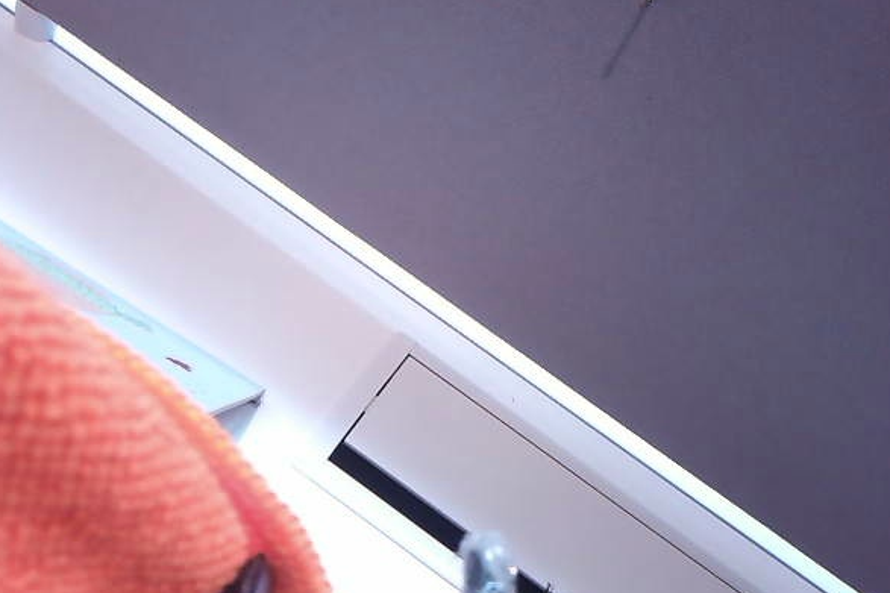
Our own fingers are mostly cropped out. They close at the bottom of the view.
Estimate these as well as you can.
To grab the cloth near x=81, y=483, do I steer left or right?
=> left
